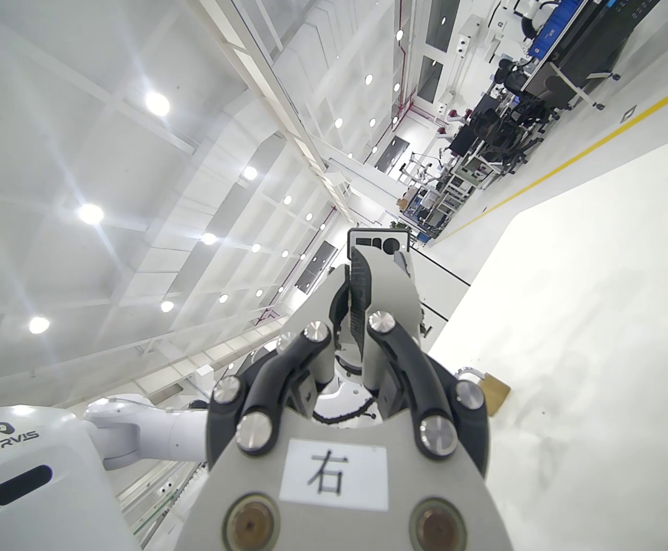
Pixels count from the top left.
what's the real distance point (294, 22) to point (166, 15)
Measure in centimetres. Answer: 189.8 centimetres.
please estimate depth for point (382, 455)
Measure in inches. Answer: 2.4 inches.
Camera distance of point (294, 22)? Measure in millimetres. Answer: 3444 millimetres.
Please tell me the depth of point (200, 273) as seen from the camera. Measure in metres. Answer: 4.412 metres.
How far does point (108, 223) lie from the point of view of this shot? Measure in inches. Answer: 107.8 inches.
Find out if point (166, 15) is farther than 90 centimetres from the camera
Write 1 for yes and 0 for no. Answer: 1
